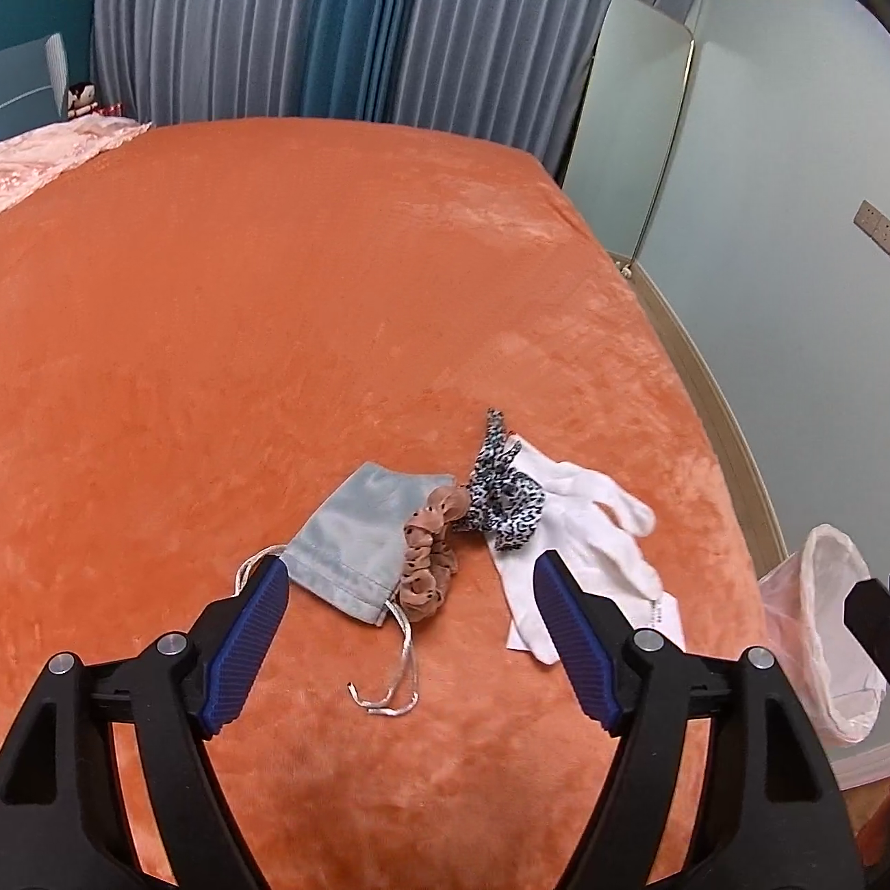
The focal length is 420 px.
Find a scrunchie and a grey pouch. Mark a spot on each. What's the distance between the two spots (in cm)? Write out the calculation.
Scrunchie: pixel (507, 498), depth: about 24.4 cm
Grey pouch: pixel (347, 551), depth: about 23.1 cm
Gap in the image plane: about 9.7 cm
Depth gap = 24.4 - 23.1 = 1.3 cm
Total distance = sqrt(gap in the image plane^2 + depth gap^2) = sqrt(9.7^2 + 1.3^2) = 9.8 cm
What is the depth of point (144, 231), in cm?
47.5
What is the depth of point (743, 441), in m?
1.049
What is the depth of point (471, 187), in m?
0.706
